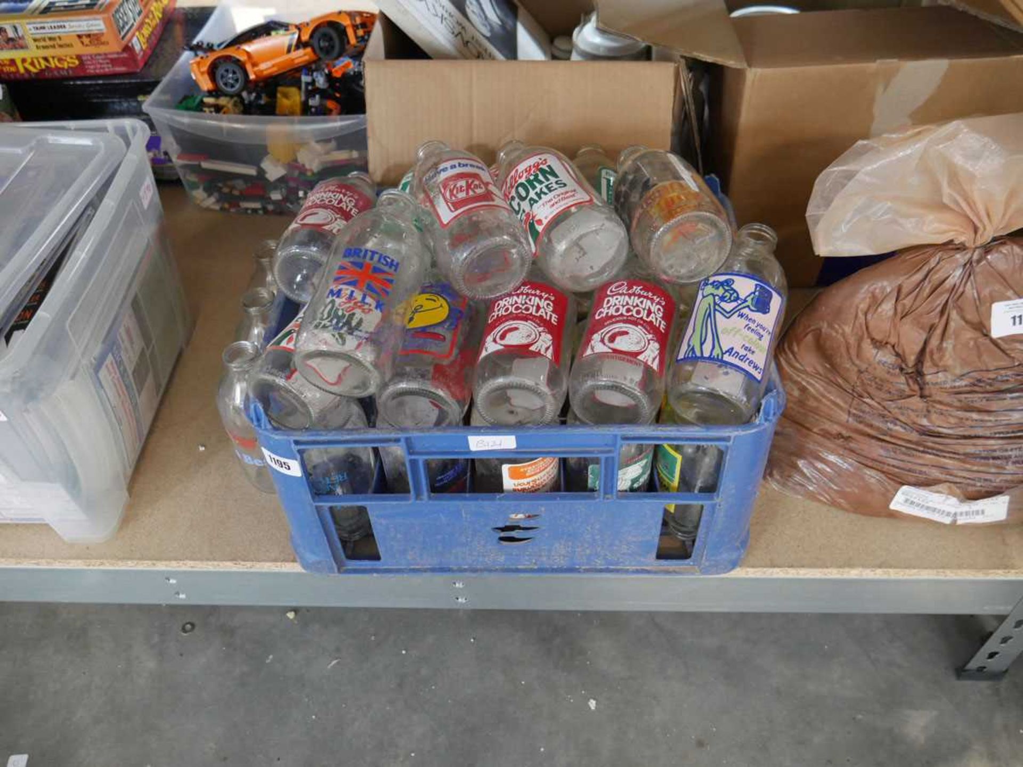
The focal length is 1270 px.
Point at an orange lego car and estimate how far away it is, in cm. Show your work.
Location: (278, 50)
Endpoints: (192, 75), (374, 22)
Span in pixels = √((374 − 192)² + (75 − 22)²) = 190 px
True span ≈ 21.2 cm
Depth = focal length × true span ÷ span in pixels = 1270 × 21.2 ÷ 190 = 141.7 cm
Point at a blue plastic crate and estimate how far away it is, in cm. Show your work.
Location: (525, 515)
Endpoints: (283, 507), (758, 487)
Span in pixels = √((758 − 283)² + (507 − 487)²) = 475 px
True span ≈ 38.8 cm
Depth = focal length × true span ÷ span in pixels = 1270 × 38.8 ÷ 475 = 103.7 cm
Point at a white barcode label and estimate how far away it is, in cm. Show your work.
Location: (948, 506)
Endpoints: (889, 503), (1008, 512)
Span in pixels = √((1008 − 889)² + (512 − 503)²) = 119 px
True span ≈ 10.4 cm
Depth = focal length × true span ÷ span in pixels = 1270 × 10.4 ÷ 119 = 111.0 cm
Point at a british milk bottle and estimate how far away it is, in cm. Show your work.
Location: (364, 300)
Endpoints: (330, 390), (403, 193)
Span in pixels = √((403 − 330)² + (390 − 193)²) = 210 px
True span ≈ 16.0 cm
Depth = focal length × true span ÷ span in pixels = 1270 × 16.0 ÷ 210 = 96.8 cm
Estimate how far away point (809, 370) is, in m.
1.11
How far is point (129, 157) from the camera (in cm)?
117.3
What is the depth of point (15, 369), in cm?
99.2
